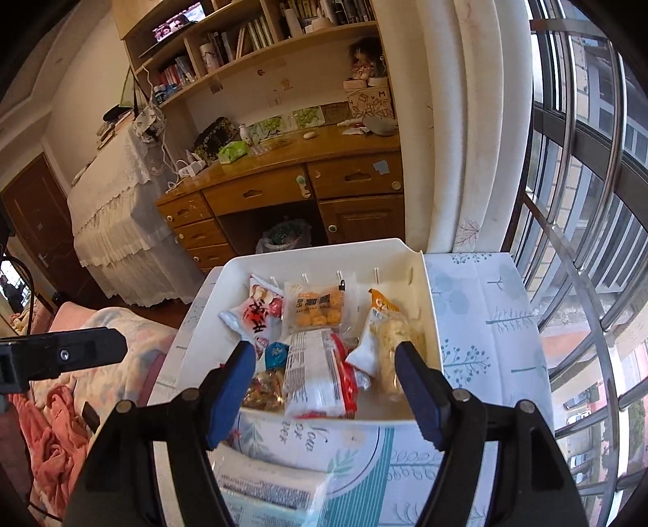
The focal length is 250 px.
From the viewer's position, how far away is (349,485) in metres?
0.210

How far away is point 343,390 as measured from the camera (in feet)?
0.633

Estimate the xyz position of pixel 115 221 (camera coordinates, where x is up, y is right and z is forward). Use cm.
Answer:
(33.7, -121.3, 102.1)

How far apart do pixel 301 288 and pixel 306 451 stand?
239mm

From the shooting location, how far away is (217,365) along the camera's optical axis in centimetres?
33.3

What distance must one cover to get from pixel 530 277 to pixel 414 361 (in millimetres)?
526

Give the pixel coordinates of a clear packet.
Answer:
[263,494]

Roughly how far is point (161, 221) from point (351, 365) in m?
1.327

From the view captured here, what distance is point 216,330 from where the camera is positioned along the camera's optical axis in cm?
34.7

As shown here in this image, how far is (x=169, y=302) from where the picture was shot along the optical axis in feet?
4.935

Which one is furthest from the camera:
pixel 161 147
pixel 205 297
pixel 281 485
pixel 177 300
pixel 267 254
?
pixel 177 300

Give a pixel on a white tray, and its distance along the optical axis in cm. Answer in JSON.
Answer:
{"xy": [430, 320], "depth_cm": 25.6}

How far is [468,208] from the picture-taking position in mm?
312

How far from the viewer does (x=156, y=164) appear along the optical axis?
1002mm

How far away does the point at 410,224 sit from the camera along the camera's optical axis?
41.8 centimetres

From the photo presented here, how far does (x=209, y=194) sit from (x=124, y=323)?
2.073 ft

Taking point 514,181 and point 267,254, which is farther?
point 267,254

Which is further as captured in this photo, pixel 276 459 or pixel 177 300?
pixel 177 300

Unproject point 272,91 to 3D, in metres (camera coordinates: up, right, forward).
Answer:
(0.961, -0.267, 0.983)
